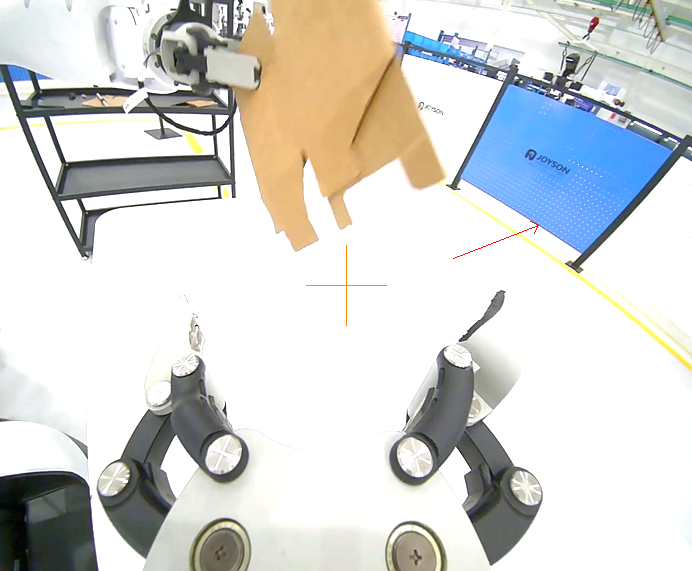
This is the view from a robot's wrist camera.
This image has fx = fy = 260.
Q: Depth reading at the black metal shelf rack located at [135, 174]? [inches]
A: From where the picture was taken, the black metal shelf rack located at [135, 174] is about 49.4 in away.
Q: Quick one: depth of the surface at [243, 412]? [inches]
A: The photo places the surface at [243, 412] at a depth of 12.3 in.
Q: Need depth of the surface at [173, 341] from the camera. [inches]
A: From the lens, the surface at [173, 341] is about 3.9 in away.
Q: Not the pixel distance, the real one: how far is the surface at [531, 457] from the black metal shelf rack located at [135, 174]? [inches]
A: The surface at [531, 457] and the black metal shelf rack located at [135, 174] are 67.0 in apart.
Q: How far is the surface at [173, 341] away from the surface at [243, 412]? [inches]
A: In the real scene, the surface at [173, 341] and the surface at [243, 412] are separated by 9.9 in, point to point.
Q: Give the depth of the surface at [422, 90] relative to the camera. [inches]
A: The surface at [422, 90] sits 117.2 in from the camera.
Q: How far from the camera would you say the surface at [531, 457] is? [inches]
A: Relative to the camera, the surface at [531, 457] sits at a depth of 12.7 in.
